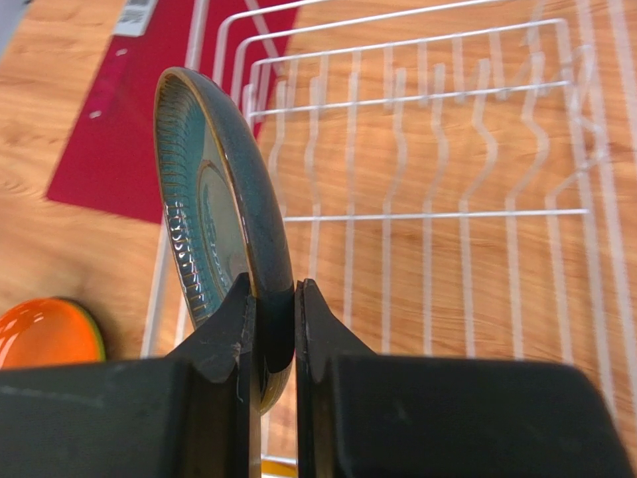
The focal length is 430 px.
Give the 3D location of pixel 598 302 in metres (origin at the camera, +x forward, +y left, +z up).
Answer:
(0.327, -0.202, -0.046)

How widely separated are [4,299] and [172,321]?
22.2cm

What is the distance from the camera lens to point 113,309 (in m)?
0.415

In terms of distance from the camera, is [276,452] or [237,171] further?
[276,452]

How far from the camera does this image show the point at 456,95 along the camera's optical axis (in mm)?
396

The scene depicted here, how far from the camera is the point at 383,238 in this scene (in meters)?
0.376

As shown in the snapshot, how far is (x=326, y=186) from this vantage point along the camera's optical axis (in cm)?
40.2

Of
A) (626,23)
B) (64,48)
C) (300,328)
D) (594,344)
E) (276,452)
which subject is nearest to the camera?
(300,328)

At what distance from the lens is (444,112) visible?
15.61 inches

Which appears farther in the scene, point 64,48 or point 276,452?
point 64,48

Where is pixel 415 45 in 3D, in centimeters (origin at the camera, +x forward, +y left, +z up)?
(42.2, -9.3, 18.8)

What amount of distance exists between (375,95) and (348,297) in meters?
0.197

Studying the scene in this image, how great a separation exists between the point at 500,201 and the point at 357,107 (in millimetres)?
157

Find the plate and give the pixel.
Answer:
[210,209]

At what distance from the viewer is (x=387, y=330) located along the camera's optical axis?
354 mm

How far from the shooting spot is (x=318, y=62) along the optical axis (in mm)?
443

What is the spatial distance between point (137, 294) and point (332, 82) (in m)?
0.289

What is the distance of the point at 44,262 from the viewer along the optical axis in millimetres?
451
